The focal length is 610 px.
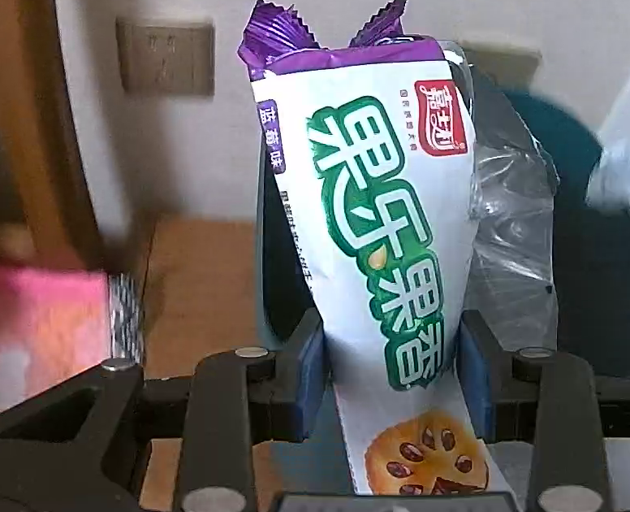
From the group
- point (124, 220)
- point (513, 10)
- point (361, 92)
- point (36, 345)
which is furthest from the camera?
point (124, 220)

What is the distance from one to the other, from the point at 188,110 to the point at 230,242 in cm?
15.3

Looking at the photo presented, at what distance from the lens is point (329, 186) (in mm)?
108

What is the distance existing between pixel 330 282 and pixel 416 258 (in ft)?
0.06

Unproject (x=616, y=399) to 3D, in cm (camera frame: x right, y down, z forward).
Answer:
(4.7, 2.4, 8.7)

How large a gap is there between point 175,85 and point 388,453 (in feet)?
1.55

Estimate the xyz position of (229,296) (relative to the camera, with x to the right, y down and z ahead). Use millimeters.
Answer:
(-87, 42, 615)

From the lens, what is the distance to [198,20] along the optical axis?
1.576 ft

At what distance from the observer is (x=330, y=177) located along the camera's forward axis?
0.354ft

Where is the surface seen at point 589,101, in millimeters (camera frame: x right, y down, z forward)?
(280, -155, 562)

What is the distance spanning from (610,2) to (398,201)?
481 mm

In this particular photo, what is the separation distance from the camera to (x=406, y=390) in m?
0.13

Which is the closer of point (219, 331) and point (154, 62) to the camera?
point (154, 62)

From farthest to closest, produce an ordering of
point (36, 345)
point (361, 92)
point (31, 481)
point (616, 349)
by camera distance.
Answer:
1. point (36, 345)
2. point (616, 349)
3. point (361, 92)
4. point (31, 481)

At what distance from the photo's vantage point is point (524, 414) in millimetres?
93

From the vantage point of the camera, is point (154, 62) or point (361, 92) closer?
point (361, 92)

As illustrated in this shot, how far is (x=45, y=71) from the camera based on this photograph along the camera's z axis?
1.315 feet

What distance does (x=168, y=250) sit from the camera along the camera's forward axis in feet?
2.08

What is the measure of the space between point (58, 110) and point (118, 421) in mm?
413

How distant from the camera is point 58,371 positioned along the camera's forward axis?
1.761 feet

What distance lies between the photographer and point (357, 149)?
107mm

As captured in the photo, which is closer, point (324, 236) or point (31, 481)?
point (31, 481)

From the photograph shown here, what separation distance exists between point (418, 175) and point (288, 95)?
2.8cm
